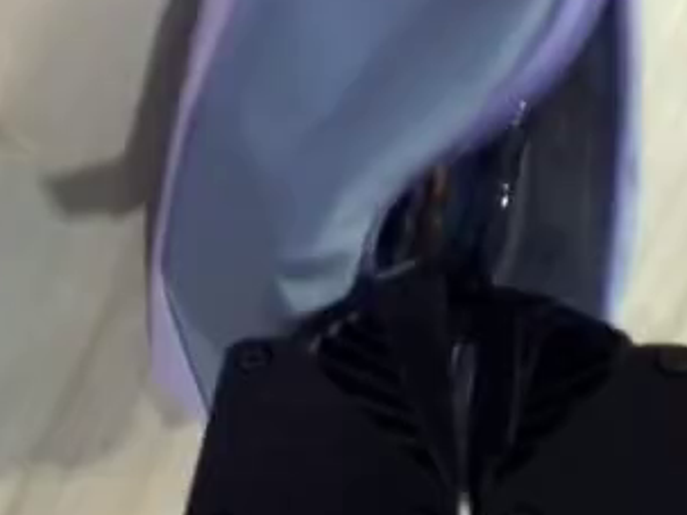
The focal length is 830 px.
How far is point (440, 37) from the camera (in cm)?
16.8
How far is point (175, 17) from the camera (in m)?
0.207
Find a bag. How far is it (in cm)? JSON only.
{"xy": [413, 53], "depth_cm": 17.0}
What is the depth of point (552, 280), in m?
0.212
